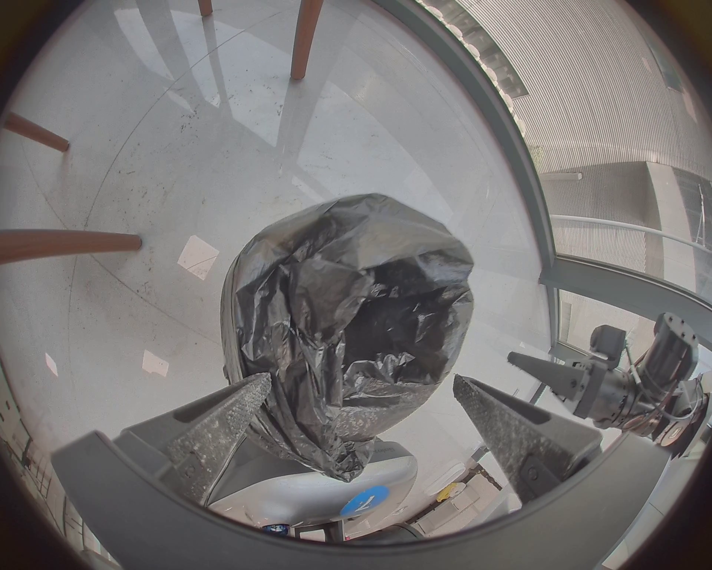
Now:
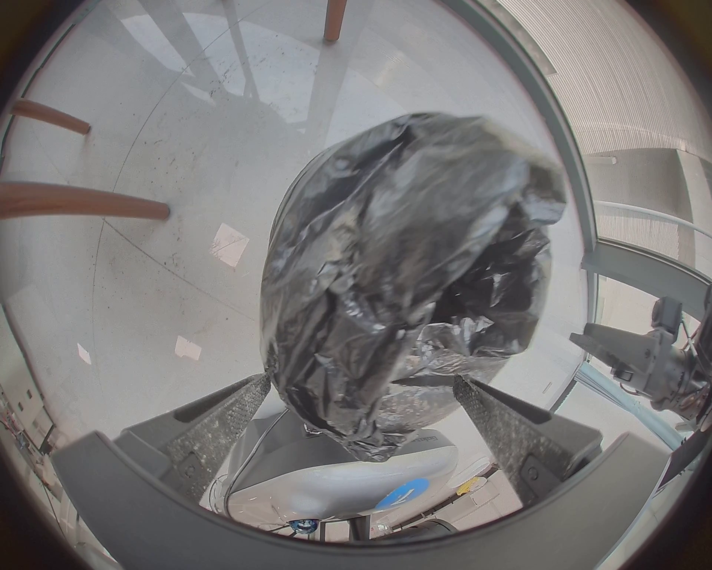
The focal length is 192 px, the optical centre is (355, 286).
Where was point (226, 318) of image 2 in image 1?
[195, 343]
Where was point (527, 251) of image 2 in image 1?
[446, 299]
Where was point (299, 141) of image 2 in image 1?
[260, 183]
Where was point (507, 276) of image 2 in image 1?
[430, 317]
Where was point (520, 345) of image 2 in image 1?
[432, 378]
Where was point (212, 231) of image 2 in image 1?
[181, 263]
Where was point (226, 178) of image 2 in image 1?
[193, 215]
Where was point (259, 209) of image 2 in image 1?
[224, 245]
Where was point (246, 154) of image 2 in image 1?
[212, 193]
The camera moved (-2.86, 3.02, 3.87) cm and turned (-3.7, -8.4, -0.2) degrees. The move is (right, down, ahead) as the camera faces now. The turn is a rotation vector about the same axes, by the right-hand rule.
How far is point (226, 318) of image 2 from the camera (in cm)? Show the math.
In image 1: (195, 343)
Lens distortion: too large to triangulate
Estimated depth ≈ 30.8 cm
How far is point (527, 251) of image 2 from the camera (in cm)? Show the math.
In image 1: (446, 299)
Lens distortion: too large to triangulate
Estimated depth ≈ 12.1 cm
